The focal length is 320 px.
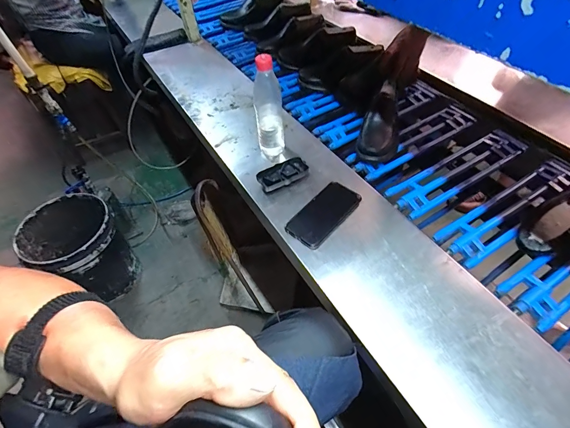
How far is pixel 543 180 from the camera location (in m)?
0.751

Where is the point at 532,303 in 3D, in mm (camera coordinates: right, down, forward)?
(431, 156, 566)

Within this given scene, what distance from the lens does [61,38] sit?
1589 mm

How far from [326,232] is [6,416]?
0.493 metres

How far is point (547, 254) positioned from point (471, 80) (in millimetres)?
1074

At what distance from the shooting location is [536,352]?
0.484 metres

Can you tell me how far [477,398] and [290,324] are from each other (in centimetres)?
27.7

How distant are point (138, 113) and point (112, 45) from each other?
591 mm

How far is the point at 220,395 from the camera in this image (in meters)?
0.165

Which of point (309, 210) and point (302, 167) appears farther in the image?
point (302, 167)

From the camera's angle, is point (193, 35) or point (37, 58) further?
point (37, 58)

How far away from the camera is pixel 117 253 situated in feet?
4.333

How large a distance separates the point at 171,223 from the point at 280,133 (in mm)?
1053

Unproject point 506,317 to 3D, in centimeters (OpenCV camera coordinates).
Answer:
(35.4, 16.5, 51.9)

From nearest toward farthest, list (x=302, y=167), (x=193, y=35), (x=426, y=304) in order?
(x=426, y=304)
(x=302, y=167)
(x=193, y=35)

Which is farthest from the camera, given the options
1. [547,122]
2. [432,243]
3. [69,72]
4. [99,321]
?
[69,72]

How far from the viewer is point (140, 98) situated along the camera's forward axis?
127.7cm

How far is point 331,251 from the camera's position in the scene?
1.990ft

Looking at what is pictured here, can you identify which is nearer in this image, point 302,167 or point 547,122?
point 302,167

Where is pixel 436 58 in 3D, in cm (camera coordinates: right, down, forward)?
(57.1, -58.3, 122.1)

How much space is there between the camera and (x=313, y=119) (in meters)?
0.955

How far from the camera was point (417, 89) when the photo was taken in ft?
3.315

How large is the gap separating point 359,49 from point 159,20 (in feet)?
2.507
